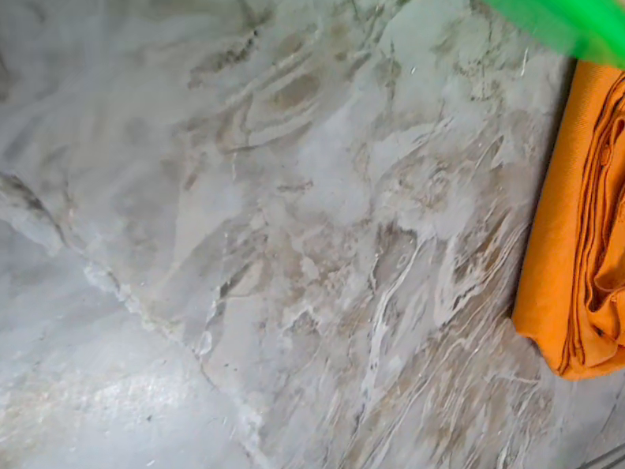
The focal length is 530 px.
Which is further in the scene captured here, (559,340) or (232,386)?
(559,340)

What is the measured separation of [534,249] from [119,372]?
0.277m

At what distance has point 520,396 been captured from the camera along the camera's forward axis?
16.28 inches

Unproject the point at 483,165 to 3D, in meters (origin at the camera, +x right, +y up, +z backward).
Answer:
(0.104, 0.039, -0.306)

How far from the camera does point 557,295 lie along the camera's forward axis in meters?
0.356

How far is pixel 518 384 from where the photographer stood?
1.333 ft

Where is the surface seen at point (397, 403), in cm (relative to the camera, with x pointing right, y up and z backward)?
(5.0, -8.8, -30.2)

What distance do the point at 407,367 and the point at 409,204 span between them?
9.1 centimetres

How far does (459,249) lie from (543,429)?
0.243 m

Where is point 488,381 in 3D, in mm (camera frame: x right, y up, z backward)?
(127, -98, -372)

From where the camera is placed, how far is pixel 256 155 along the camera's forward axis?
0.204 meters

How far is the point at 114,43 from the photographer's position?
0.535 feet

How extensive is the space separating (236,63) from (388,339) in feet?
0.523

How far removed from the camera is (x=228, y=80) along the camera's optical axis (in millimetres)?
189

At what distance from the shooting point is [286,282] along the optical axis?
22.9 centimetres

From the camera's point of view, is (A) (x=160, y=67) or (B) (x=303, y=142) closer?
(A) (x=160, y=67)

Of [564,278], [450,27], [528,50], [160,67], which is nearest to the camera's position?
[160,67]

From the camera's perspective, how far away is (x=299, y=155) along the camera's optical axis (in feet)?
0.713

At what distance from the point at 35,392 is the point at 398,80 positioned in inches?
7.09

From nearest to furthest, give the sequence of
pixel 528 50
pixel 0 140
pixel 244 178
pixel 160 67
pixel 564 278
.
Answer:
pixel 0 140 < pixel 160 67 < pixel 244 178 < pixel 528 50 < pixel 564 278

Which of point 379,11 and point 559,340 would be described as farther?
point 559,340

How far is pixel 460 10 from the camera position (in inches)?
10.29

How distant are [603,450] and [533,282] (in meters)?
0.375
